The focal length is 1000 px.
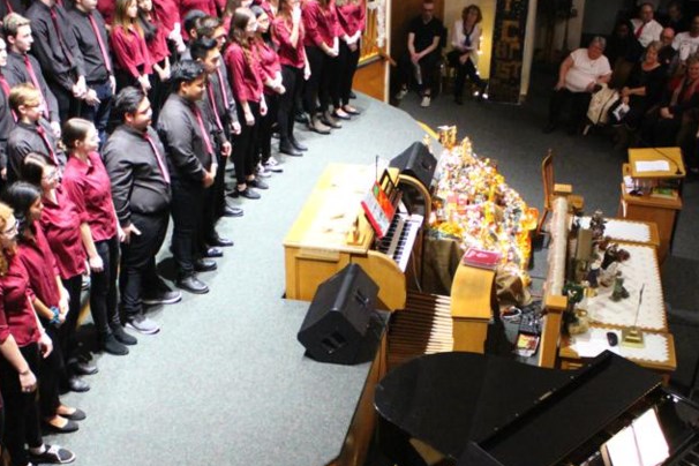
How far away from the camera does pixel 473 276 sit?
614 cm

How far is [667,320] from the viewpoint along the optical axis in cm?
704

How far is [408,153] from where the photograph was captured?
7157 millimetres

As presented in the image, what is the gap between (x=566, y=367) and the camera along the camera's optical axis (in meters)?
5.98

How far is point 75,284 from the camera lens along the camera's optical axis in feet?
16.7

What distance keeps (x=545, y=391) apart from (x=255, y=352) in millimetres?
1611

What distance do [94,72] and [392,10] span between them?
6565 mm

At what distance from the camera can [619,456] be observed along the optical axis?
182 inches

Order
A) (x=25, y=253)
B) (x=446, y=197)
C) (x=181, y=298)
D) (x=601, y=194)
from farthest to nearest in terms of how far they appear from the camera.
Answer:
(x=601, y=194), (x=446, y=197), (x=181, y=298), (x=25, y=253)

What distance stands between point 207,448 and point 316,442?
1.80 feet

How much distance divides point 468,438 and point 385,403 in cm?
46

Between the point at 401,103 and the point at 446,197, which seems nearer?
the point at 446,197

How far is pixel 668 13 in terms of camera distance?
455 inches

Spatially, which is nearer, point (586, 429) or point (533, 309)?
point (586, 429)

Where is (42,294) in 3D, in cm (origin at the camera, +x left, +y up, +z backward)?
(143, -29, -457)

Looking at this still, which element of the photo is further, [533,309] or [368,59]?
[368,59]

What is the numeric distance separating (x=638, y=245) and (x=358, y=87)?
15.2ft

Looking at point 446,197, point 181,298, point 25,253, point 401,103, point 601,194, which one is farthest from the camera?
point 401,103

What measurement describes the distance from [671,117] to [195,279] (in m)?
5.71

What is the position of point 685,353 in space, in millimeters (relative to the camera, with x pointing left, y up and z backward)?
(-2299, -828, -6953)

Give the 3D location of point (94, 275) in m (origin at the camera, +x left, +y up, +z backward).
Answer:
(1.36, -0.22, -5.25)

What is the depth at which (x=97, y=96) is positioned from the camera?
6.89m

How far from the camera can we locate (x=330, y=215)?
6390 mm
